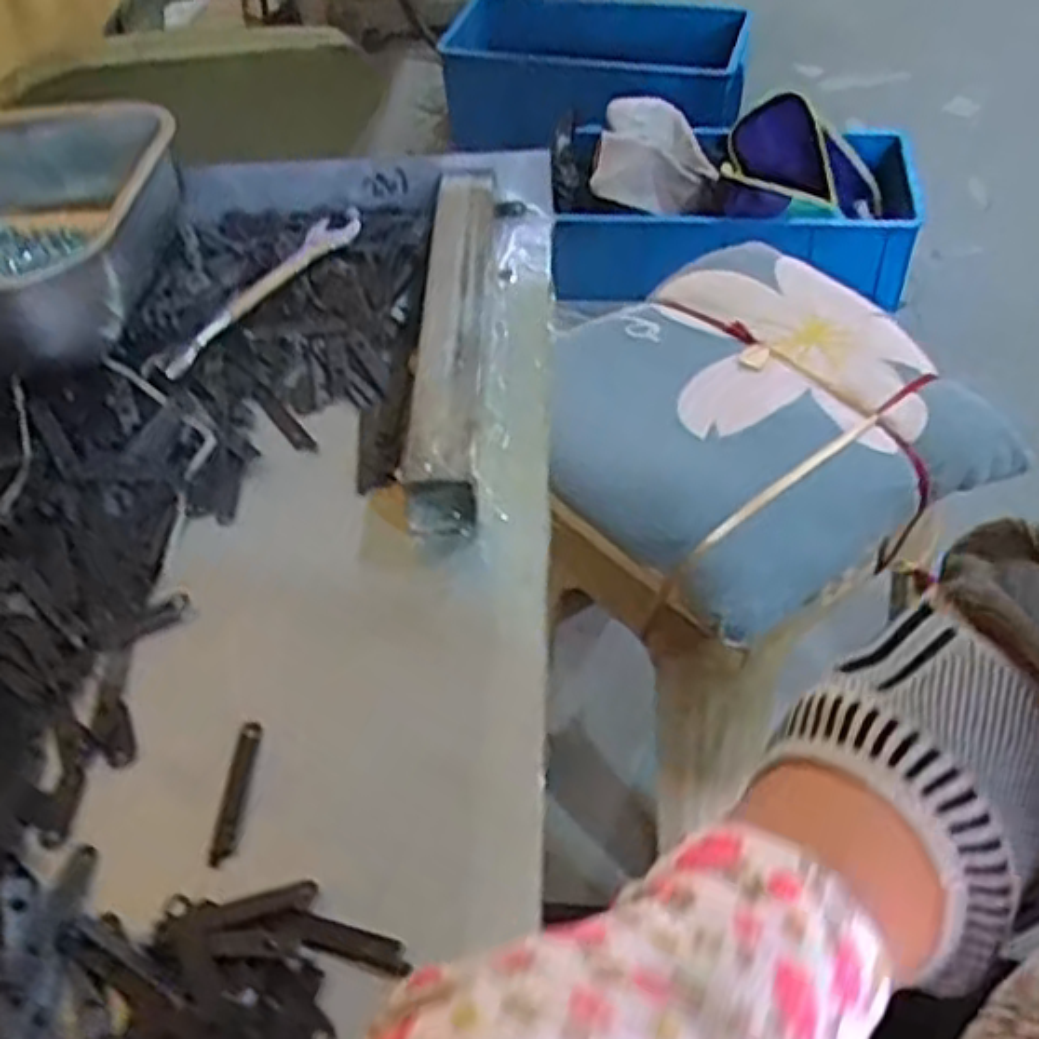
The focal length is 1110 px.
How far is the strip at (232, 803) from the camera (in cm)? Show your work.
Edge pixels: (254, 721), (217, 867)
Actual size across the line of sight ~ 5.1 cm
Apparent size = sqrt((254 - 217)**2 + (867 - 721)**2) = 151 px
Distance from the camera = focal length * actual size / apparent size = 1110 * 5.1 / 151 = 37.5 cm
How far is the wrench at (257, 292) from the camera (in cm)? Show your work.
Edge pixels: (161, 370), (360, 213)
Actual size across the line of sight ~ 12.9 cm
Apparent size = sqrt((360 - 161)**2 + (370 - 213)**2) = 253 px
Distance from the camera = focal length * actual size / apparent size = 1110 * 12.9 / 253 = 56.6 cm
